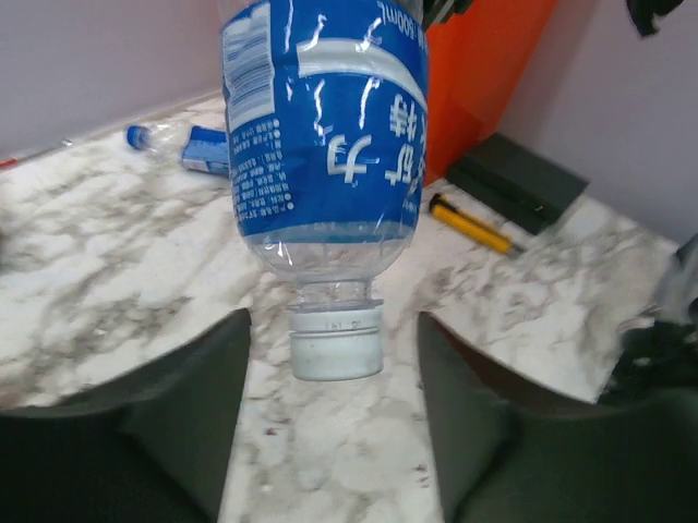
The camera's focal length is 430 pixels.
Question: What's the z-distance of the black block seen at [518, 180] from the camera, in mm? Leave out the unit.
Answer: 586

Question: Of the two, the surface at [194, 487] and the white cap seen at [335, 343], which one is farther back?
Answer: white cap seen at [335, 343]

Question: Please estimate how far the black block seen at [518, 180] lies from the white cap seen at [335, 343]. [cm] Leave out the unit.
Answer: 53.7

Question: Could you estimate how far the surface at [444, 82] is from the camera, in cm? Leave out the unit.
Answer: 49.0

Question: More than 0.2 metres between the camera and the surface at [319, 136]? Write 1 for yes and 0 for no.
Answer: 0

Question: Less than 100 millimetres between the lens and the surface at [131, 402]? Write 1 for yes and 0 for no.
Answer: 1

